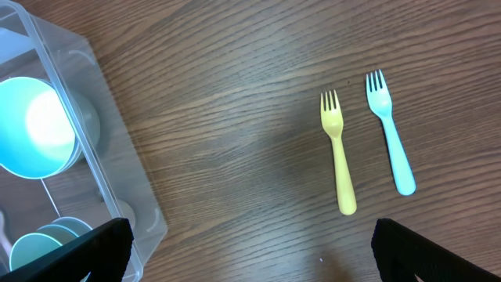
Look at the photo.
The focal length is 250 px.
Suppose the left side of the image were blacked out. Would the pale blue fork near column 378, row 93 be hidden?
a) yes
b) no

b

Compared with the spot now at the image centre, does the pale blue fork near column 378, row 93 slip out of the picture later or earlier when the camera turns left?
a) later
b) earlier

b

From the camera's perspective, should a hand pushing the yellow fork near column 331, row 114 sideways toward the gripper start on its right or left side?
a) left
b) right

b

